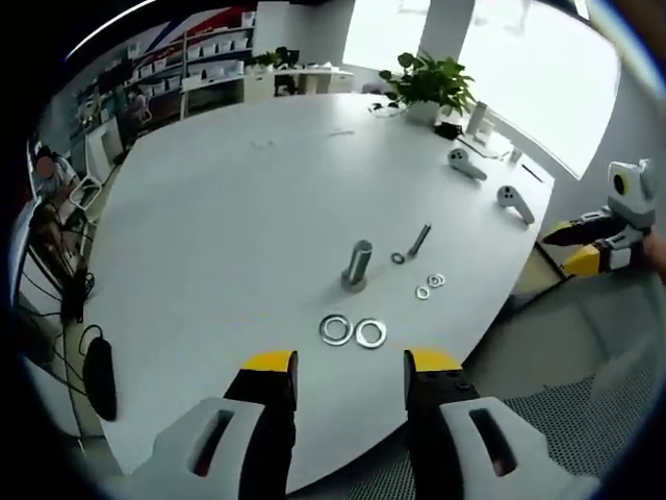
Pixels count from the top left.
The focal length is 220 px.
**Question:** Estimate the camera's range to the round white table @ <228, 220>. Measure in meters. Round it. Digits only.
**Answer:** 0.30

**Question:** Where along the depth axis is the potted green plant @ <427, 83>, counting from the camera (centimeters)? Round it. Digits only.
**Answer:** 67

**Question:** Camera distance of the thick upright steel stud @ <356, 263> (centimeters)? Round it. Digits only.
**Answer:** 23

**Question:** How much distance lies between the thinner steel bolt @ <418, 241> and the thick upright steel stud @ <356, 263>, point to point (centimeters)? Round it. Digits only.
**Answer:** 11

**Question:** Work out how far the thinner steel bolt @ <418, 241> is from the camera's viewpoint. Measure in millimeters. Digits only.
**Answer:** 289

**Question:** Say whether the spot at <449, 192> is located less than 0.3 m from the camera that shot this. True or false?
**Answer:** False

